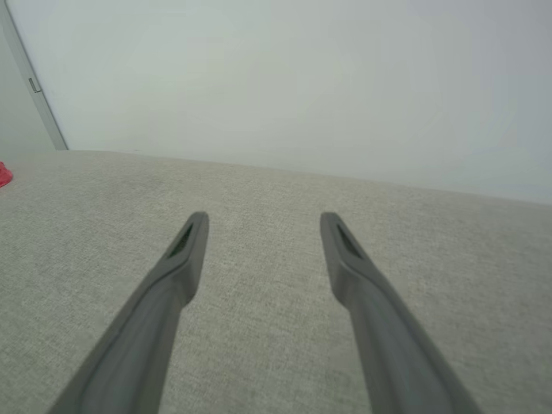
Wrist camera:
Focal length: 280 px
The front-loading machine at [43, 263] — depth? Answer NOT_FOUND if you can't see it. NOT_FOUND
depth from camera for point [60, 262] 21.9 centimeters
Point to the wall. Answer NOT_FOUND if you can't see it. [295, 75]
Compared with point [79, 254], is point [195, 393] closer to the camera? yes
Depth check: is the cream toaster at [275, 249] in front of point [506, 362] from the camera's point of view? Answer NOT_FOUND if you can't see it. NOT_FOUND
